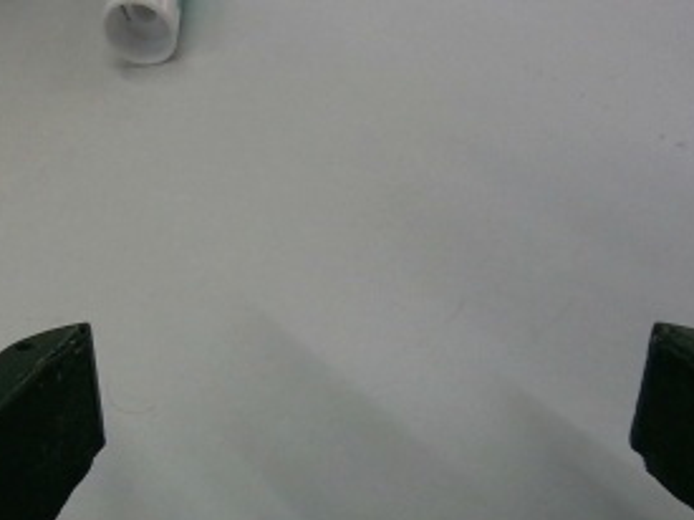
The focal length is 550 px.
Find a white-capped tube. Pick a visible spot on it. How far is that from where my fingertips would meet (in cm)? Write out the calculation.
Where the fingertips would meet: pixel (358, 334), depth: about 11.2 cm
White-capped tube: pixel (147, 46), depth: about 19.2 cm
Ahead = object depth - fingertip depth = 19.2 - 11.2 = 8.0 cm
Right of the fingertips: about -6.8 cm
Down from the fingertips: about -9.7 cm
Distance = sqrt(ahead^2 + right^2 + down^2) = sqrt(8.0^2 + (-6.8)^2 + (-9.7)^2) = 14.3 cm
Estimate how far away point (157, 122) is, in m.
0.183
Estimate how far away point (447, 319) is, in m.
0.134
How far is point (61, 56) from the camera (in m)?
0.208
